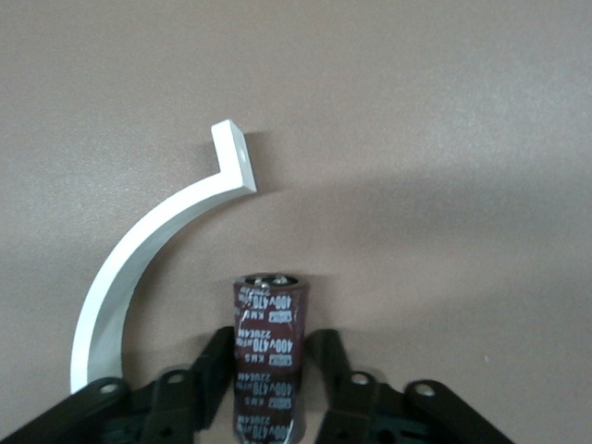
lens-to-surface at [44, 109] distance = 0.152 m
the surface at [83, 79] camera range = 0.151 m
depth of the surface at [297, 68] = 0.149 m
